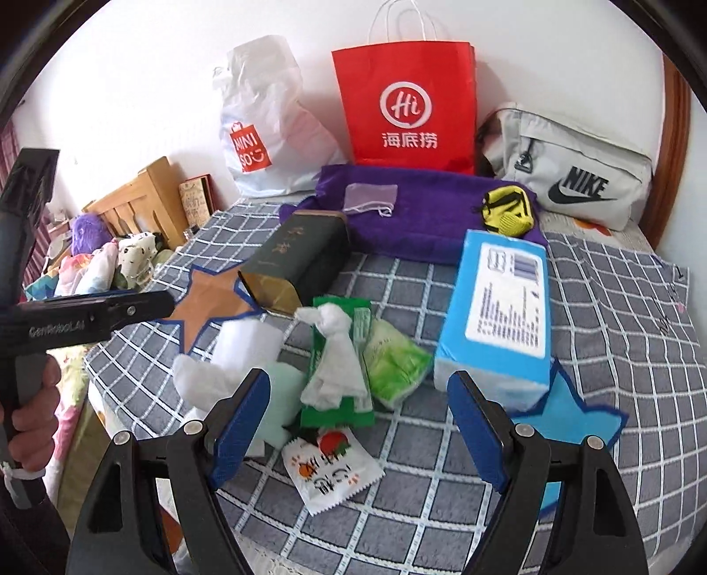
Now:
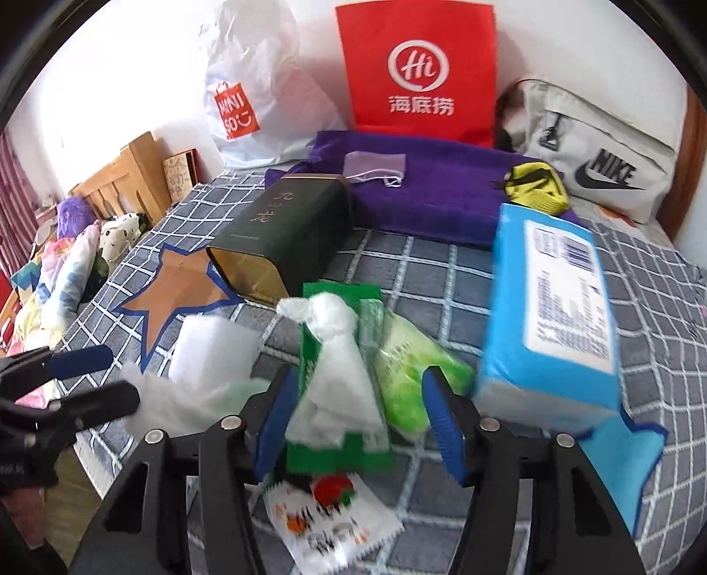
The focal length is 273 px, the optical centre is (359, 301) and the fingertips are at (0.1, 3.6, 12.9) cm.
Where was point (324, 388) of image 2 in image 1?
[328, 368]
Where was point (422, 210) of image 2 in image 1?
[407, 237]
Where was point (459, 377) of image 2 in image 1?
[423, 362]
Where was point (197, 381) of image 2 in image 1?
[240, 363]
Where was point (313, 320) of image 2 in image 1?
[320, 323]
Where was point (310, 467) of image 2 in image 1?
[318, 423]
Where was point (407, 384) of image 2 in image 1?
[387, 366]
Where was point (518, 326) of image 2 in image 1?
[463, 323]
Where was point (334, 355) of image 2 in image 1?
[335, 346]
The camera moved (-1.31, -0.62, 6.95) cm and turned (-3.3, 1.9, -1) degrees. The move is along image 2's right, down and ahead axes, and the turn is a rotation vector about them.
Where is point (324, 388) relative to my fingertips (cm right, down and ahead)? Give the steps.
In image 1: (328, 368)
Lens distortion: small
Corrected for the turn = (328, 368) rotated by (3.3, -1.9, 1) degrees = (318, 351)
Disparity in y = 351 - 388 = -37 px
Pixels from centre = 351 - 301 = 50 px
Depth = (focal length * move down - pixels from centre * move ahead) / disparity = (273 * (-0.62) - 50 * 6.95) / (-37) = (-169.26 - 347.5) / (-37) = -516.76 / (-37) = 14.0 cm
Right of the camera ~ -1.9 cm
Down from the camera ~ 4.7 cm
Offset = (right, down, depth) - fingertips = (-1.9, 4.7, 14.0) - (0.1, 3.6, 12.9) = (-2.0, 1.1, 1.1) cm
If I closed now, would that point be between the fingertips? maybe
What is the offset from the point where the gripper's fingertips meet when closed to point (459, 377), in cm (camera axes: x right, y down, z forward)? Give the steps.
In image 1: (423, 362)
Lens distortion: too large to triangulate
Estimated depth ~ 14.1 cm
Right of the camera ~ 5.6 cm
Down from the camera ~ 4.2 cm
Offset = (right, down, depth) - fingertips = (5.6, 4.2, 14.1) - (0.1, 3.6, 12.9) = (5.5, 0.6, 1.2) cm
If I closed now, would that point be between the fingertips? no
